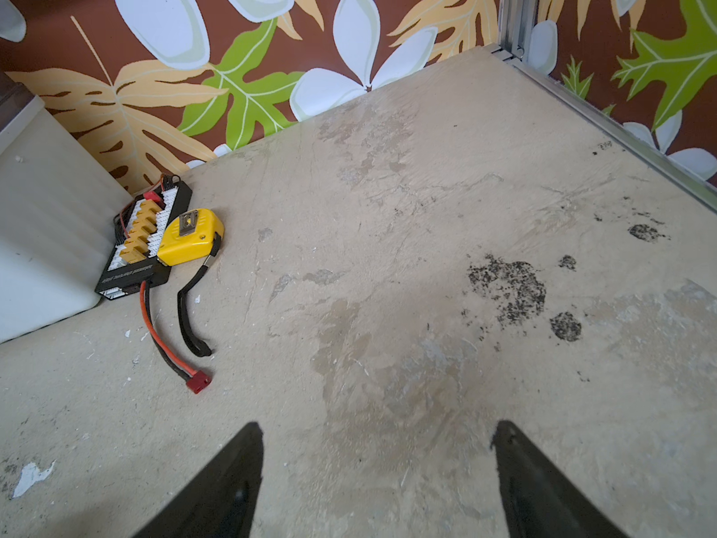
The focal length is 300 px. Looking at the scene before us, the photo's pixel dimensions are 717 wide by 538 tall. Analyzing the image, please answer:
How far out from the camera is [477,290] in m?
0.22

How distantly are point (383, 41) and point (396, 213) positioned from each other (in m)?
0.28

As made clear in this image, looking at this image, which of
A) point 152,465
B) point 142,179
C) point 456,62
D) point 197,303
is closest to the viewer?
point 152,465

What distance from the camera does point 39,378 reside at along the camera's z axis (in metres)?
0.30

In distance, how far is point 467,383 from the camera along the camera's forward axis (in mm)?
192

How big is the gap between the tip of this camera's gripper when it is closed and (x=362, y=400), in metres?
0.12

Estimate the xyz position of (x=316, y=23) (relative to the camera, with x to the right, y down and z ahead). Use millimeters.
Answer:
(-52, -291, 385)

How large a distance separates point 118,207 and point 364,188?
302 mm

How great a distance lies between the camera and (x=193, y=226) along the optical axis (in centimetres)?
32.4

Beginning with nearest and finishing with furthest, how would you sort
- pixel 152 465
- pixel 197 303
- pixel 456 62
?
1. pixel 152 465
2. pixel 197 303
3. pixel 456 62

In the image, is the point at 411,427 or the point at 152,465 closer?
the point at 411,427

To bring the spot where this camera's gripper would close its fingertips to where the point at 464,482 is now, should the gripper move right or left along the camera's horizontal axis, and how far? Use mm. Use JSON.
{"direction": "right", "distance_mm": 55}

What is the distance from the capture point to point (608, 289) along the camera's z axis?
197mm

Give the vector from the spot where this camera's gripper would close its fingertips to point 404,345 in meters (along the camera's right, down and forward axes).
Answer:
(0.029, 0.002, 0.123)

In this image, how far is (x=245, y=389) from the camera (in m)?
0.23

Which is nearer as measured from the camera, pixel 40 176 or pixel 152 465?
pixel 152 465

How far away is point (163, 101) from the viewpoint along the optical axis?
16.12 inches

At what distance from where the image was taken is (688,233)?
0.657 feet

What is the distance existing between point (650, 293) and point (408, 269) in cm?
16.4

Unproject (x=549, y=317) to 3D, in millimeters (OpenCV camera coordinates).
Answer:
(131, 31, 199)

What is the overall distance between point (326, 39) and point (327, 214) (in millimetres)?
244

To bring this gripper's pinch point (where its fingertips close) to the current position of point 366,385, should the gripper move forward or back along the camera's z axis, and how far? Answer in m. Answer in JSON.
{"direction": "forward", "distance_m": 0.116}

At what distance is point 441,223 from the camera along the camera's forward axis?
26.6 centimetres

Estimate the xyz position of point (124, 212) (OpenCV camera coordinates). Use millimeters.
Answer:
(-281, -64, 383)

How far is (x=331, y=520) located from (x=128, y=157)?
0.50 metres

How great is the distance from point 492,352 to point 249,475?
163mm
